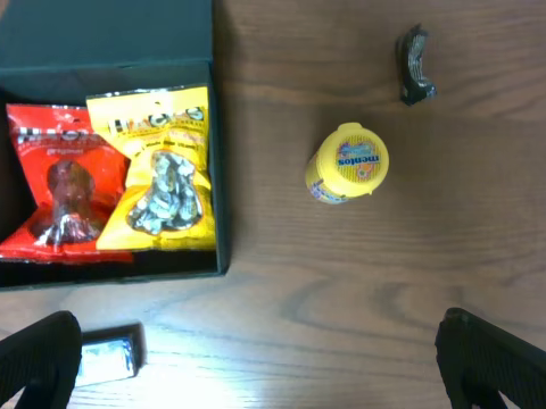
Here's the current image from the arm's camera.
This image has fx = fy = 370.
Operator: Would the red packet at (x=73, y=165) mostly fit inside a crop of the image's left half?
1. no 2. yes
Robot: 2. yes
Operator: If I flick the red packet at (x=73, y=165) sideways toward whichever left-or-right border of the image is farthest, does it go right or left?
1. right 2. left
Robot: 1. right
